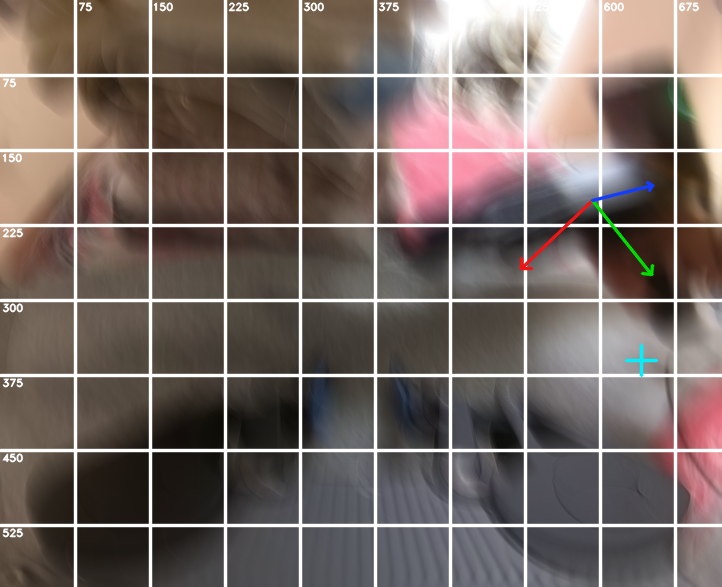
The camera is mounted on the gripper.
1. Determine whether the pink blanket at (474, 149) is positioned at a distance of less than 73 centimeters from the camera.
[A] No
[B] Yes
[B]
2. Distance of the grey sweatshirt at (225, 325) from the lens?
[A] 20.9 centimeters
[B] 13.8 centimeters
[B]
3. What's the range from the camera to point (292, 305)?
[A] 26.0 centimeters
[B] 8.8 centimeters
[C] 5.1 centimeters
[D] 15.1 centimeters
[D]
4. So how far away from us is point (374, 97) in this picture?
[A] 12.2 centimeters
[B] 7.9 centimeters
[A]
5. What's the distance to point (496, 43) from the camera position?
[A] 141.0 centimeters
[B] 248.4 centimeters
[A]
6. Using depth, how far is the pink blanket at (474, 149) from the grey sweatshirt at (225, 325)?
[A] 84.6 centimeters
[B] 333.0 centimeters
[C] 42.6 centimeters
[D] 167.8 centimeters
[C]
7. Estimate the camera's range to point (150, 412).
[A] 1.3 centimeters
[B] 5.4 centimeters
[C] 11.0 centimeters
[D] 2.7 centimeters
[C]
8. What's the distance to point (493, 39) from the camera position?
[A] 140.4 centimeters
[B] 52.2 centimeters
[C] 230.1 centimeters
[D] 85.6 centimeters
[A]
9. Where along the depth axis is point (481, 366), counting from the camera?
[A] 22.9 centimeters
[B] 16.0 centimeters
[B]
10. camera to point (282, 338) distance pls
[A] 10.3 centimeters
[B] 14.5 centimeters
[B]
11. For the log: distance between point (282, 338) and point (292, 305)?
1.6 centimeters
